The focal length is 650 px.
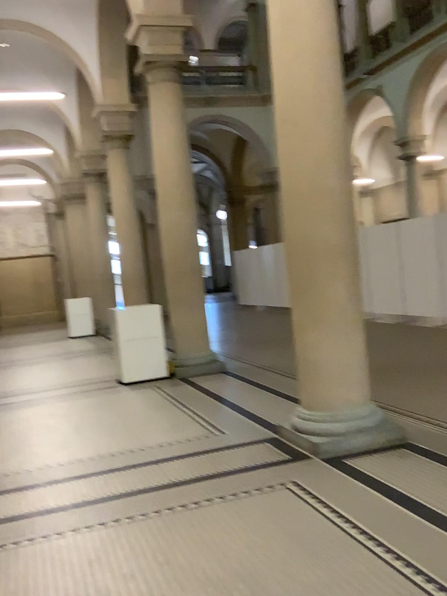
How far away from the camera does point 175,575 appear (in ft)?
9.78

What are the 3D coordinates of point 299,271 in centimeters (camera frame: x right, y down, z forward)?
(56, -19, 473)

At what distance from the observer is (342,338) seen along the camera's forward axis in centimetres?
466

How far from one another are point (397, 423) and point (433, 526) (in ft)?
5.13

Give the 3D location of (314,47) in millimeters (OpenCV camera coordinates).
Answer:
(637, -1742, 4544)

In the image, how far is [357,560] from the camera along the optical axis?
296 centimetres

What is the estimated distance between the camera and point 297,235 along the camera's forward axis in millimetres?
4693

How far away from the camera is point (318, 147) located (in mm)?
4614

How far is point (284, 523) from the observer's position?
345 cm

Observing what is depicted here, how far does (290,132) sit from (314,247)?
2.72ft

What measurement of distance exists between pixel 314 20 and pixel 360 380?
2.57 metres

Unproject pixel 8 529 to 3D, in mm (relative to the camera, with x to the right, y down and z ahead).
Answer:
(-1260, 1360, 3782)

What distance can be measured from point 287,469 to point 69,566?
1.65 m

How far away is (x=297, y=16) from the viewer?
4.51 meters

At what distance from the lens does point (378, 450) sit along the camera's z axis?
4442 mm

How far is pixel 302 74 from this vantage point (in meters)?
4.54
